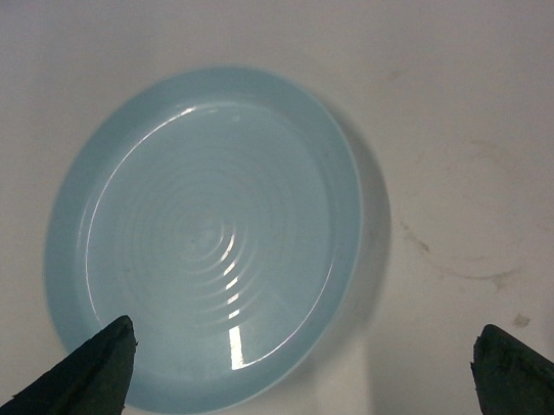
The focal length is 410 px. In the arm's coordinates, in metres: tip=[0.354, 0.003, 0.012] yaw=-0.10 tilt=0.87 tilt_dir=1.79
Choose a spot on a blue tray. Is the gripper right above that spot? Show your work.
Blue tray: at (208, 231)
Where the gripper would land: (357, 346)
Error right in the image ~ -0.077 m
Error up in the image ~ 0.060 m
Image right, in the arm's axes = (cos(yaw), sin(yaw)) = (cos(-0.10), sin(-0.10)) = (0.995, -0.100)
Image up, in the arm's axes = (-sin(yaw), cos(yaw)) = (0.100, 0.995)
Move = error right * image right + error up * image up = -0.077 * (0.995, -0.100) + 0.060 * (0.100, 0.995) = (-0.071, 0.067) m
Target = tip + move = (0.354, 0.003) + (-0.071, 0.067) = (0.283, 0.070) m
Length of the move = sqrt((-0.071)**2 + 0.067**2) = 0.098 m
Lined up (within 0.02 m)? 0.098 >= 0.02, so no
